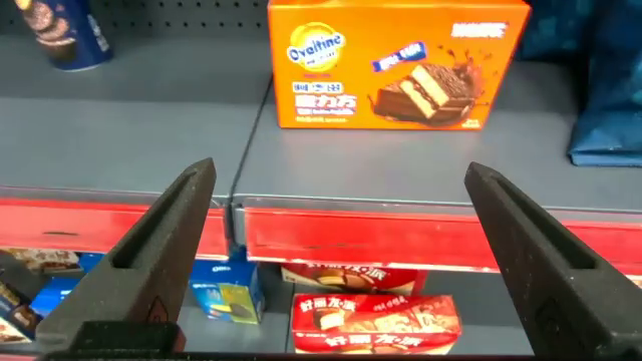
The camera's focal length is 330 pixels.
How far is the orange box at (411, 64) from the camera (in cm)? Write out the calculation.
Real span ≈ 18.5 cm
Edges: (273, 64), (507, 64)
Apparent span = 507 - 273 = 234 px
Depth = focal length · real span / apparent span = 330 · 18.5 / 234 = 26.1 cm
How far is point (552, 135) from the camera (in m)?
0.297
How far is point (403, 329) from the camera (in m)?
0.472
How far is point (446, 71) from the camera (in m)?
0.272
